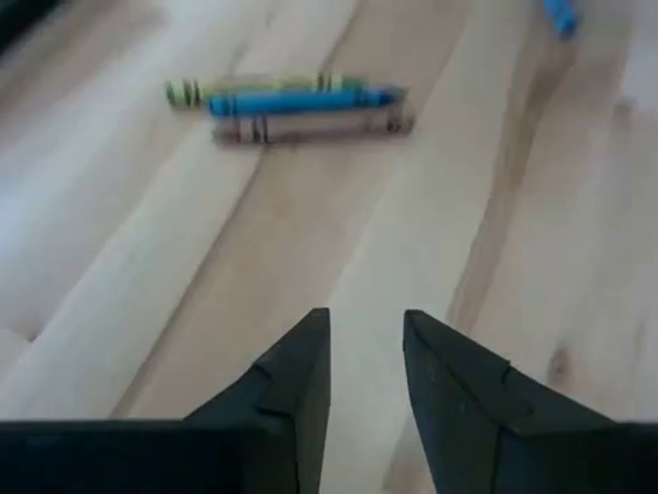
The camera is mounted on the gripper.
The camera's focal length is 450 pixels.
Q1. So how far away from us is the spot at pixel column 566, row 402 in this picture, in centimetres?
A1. It's 6.3cm away.

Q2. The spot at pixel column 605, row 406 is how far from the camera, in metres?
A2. Depth: 0.166m.

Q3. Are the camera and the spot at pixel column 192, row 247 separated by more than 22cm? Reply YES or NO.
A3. NO

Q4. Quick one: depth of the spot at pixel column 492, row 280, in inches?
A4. Estimated at 7.2in.

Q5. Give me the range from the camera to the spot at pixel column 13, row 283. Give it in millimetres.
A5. Maybe 165mm.

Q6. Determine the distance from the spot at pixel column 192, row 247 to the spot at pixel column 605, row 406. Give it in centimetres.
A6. ~17.1cm

